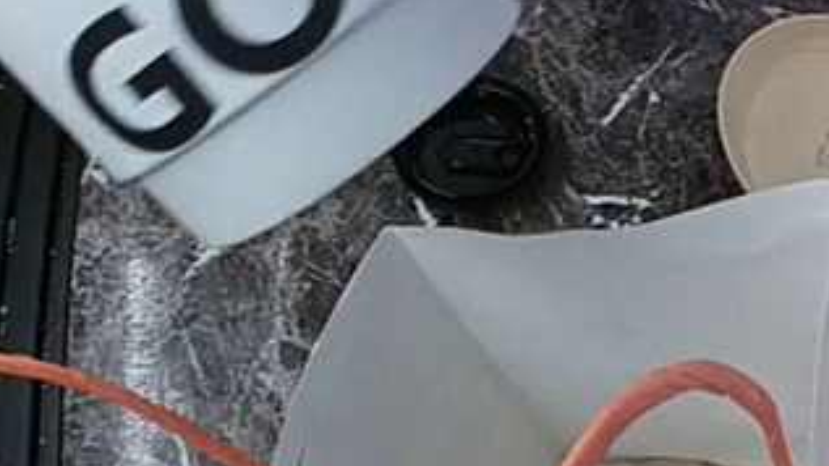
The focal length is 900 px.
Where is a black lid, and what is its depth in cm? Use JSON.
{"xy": [479, 147], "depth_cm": 52.0}
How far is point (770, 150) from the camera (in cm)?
53.1
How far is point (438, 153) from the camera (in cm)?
51.8
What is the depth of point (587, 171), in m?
0.524
